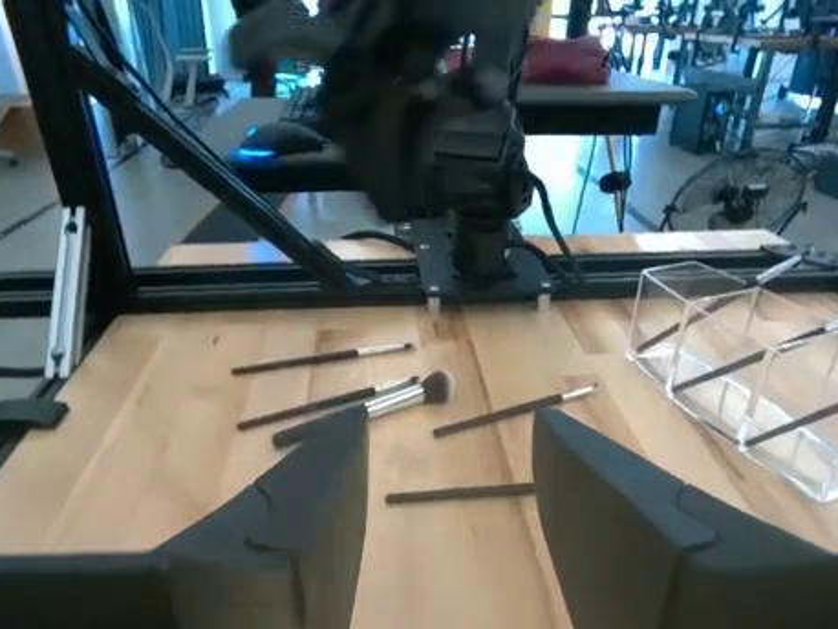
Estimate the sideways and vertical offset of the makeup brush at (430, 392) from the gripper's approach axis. Right: 1.3 cm, down: 14.3 cm
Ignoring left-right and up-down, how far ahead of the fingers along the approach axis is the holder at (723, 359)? Roughly 33.5 cm
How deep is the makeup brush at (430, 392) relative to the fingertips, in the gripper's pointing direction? Roughly 30.5 cm
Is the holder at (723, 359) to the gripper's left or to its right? Right
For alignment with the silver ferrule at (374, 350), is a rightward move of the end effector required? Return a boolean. False
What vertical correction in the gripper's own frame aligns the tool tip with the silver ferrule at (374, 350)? Down: 13.8 cm
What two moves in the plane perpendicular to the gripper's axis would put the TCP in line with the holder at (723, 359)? Right: 24.6 cm, down: 12.9 cm
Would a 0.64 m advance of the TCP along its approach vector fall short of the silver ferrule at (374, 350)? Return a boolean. False
